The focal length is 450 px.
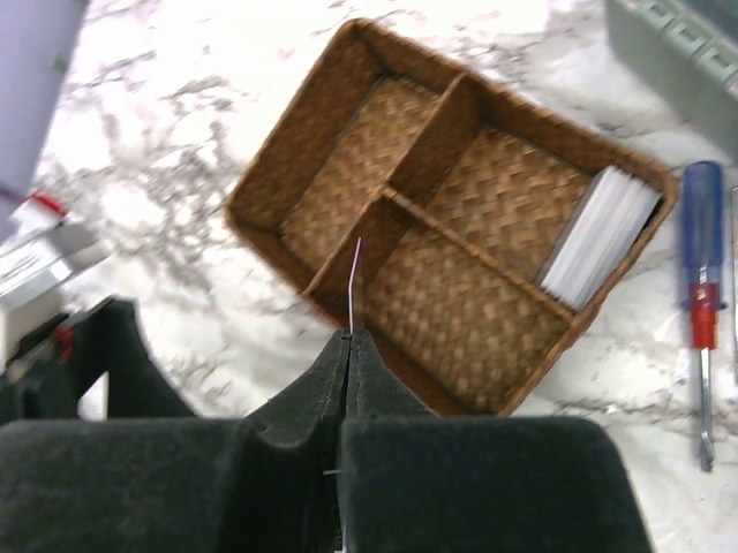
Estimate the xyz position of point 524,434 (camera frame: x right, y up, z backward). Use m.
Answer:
(0.011, -0.011, -0.032)

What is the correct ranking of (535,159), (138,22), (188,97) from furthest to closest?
(138,22) → (188,97) → (535,159)

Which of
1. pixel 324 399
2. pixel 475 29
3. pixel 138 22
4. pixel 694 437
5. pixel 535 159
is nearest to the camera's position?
pixel 324 399

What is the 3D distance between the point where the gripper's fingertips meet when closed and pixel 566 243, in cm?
18.4

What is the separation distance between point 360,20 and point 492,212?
0.175 meters

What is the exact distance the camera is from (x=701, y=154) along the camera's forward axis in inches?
11.90

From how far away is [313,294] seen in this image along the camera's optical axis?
324 mm

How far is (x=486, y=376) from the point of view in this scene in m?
0.337

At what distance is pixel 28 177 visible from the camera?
25.70 inches

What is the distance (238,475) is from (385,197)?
0.949 feet

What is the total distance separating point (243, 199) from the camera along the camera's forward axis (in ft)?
1.223

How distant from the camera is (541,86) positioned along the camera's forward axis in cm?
35.2

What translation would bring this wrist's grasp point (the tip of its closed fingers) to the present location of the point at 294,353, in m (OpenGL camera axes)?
(-0.064, -0.047, -0.258)

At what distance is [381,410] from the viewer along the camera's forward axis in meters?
0.081

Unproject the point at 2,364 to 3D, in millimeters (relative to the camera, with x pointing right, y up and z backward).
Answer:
(-172, -39, -208)

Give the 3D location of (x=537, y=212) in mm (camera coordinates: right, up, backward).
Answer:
(124, 51, -339)

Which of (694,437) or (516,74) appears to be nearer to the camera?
(694,437)

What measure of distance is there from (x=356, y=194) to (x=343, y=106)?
0.077m

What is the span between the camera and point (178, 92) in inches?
20.36

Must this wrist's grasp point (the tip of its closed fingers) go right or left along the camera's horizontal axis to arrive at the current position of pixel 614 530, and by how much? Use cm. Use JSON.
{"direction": "right", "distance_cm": 2.1}

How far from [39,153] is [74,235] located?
573mm

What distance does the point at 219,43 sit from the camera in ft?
1.645

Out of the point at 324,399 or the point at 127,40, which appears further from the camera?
the point at 127,40

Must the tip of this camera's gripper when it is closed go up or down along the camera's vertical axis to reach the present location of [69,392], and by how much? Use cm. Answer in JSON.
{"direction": "down", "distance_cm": 3.6}

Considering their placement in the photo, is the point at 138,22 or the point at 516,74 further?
the point at 138,22

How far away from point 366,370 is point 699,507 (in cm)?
29.4

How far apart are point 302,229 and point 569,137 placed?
0.782 feet
